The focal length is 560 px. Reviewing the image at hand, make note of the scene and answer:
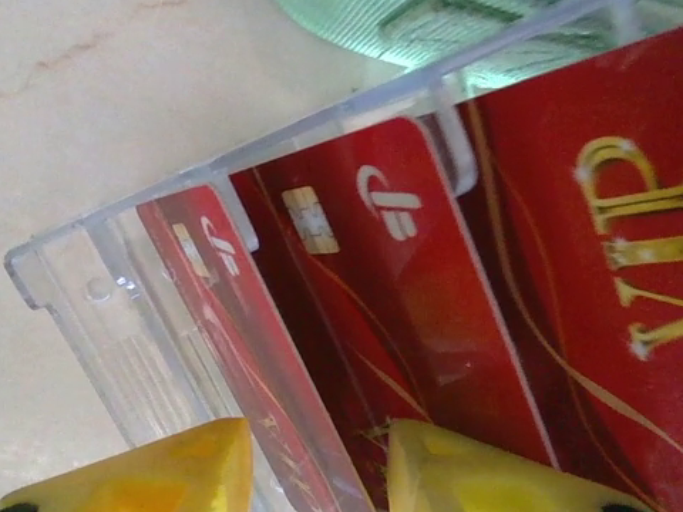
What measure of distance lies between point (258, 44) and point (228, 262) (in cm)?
7.9

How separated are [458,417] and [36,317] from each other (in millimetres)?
117

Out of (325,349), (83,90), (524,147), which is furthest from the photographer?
(83,90)

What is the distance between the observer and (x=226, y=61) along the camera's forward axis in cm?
14.3

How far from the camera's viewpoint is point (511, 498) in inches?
2.91

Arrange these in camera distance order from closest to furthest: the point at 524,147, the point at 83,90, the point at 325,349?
the point at 524,147, the point at 325,349, the point at 83,90

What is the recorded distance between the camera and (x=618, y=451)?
0.272 feet

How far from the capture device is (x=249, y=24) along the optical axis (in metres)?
0.14

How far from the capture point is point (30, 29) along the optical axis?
5.18 inches

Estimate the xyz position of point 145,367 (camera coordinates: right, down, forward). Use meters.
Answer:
(-0.055, 0.031, 0.154)

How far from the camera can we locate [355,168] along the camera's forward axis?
7.3 centimetres

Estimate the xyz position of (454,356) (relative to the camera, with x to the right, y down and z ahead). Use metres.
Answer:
(0.015, 0.014, 0.078)

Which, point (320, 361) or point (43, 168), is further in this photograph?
point (43, 168)

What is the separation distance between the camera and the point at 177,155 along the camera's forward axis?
0.14 m

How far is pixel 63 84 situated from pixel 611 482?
0.470 feet

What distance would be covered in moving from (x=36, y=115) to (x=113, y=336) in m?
0.06

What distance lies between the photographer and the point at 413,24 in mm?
103

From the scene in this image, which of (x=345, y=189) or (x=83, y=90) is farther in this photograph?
(x=83, y=90)

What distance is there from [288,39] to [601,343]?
10.8cm

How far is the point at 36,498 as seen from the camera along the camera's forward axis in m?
0.06

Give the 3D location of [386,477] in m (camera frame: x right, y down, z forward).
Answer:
(0.008, 0.039, 0.100)

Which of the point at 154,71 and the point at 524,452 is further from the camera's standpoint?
the point at 154,71

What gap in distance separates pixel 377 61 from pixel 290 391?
95 millimetres
